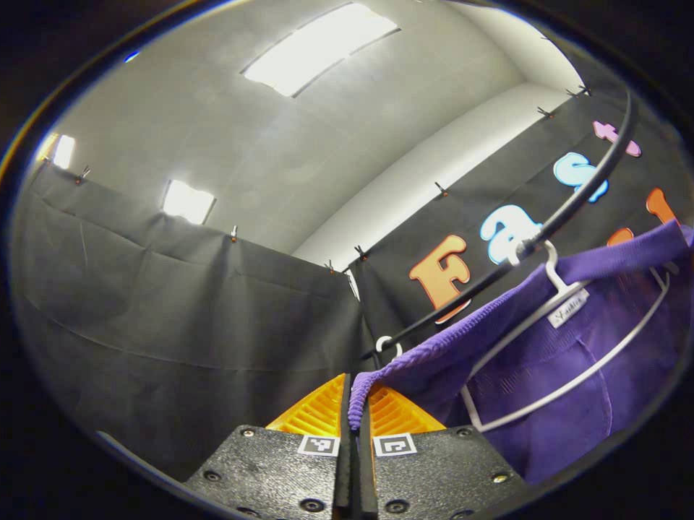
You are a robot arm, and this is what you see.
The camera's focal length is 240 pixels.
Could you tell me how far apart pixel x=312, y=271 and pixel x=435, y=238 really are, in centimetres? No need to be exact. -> 55 centimetres
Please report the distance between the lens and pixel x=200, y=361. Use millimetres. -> 473 millimetres
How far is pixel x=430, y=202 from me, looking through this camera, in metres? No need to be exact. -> 0.97 metres
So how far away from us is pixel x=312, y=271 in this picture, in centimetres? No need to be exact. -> 101 centimetres
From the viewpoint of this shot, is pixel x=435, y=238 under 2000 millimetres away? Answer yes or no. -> Yes
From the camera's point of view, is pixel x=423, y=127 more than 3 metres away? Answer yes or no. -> No
